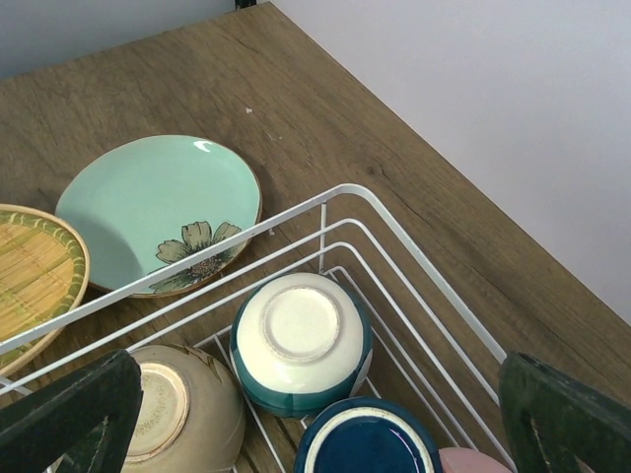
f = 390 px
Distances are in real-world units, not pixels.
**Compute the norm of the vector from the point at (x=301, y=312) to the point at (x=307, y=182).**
20.1cm

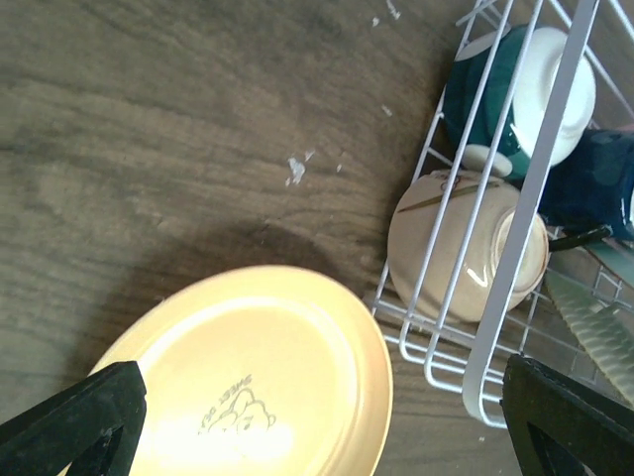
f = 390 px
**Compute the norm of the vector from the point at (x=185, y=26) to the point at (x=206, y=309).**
15.1cm

